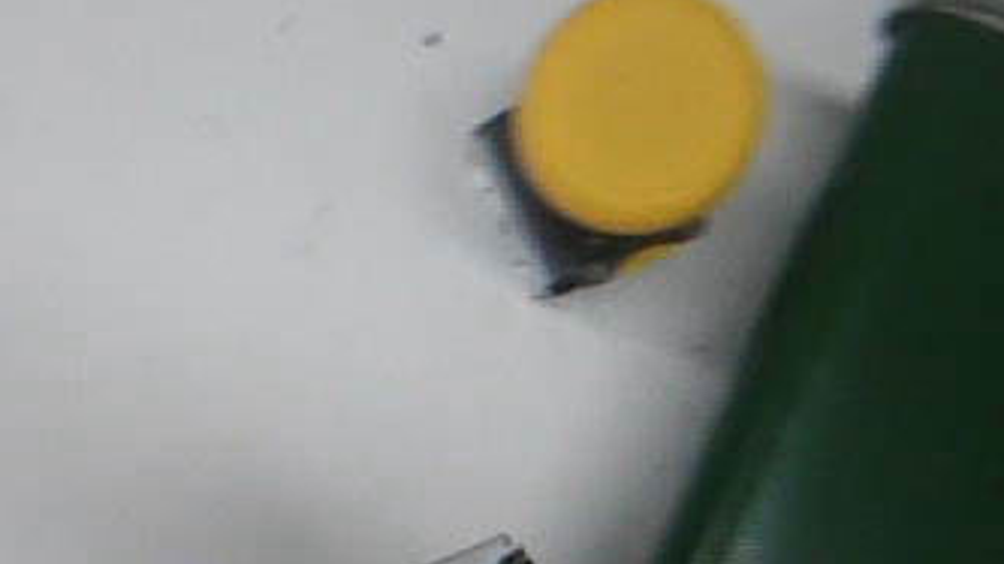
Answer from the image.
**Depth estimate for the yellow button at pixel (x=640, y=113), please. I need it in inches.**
about 9.1 inches

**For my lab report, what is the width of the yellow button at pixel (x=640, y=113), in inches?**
about 1.6 inches

